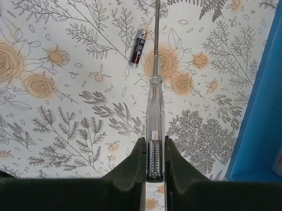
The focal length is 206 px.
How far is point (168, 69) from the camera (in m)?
0.263
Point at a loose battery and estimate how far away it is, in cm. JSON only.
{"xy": [137, 48], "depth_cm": 23.1}
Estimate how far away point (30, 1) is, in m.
0.191
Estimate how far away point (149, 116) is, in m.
0.135
